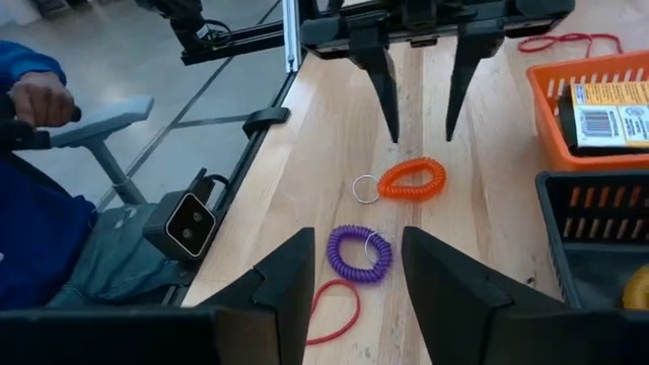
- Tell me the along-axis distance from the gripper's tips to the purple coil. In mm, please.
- 100 millimeters
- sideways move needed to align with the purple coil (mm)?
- right: 14 millimeters
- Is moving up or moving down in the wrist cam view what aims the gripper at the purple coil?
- down
